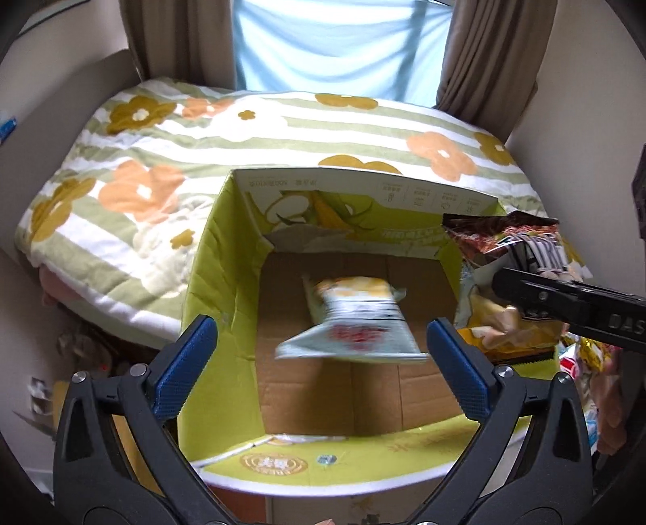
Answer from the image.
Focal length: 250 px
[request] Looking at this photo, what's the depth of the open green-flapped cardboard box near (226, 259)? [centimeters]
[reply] 20.4 cm.
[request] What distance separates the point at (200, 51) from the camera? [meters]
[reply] 0.772 m.
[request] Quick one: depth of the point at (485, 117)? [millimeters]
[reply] 1011 mm.
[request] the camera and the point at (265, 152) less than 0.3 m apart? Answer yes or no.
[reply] No.
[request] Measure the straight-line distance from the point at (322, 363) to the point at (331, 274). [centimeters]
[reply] 10.4 cm.
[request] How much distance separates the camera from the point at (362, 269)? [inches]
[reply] 11.8 in.
